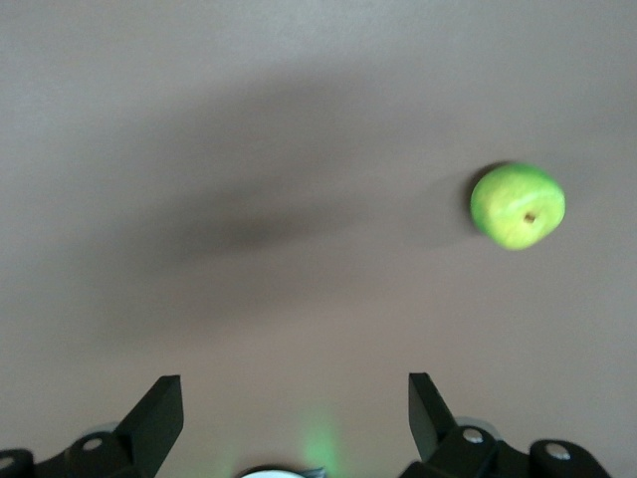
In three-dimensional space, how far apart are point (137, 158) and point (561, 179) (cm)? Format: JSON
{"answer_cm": 44.2}
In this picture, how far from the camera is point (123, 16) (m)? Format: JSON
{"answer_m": 0.327}
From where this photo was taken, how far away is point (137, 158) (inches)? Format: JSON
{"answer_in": 15.1}
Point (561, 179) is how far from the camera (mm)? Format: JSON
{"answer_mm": 408}
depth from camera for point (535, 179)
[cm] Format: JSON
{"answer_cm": 35.1}
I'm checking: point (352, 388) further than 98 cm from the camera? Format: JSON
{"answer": false}
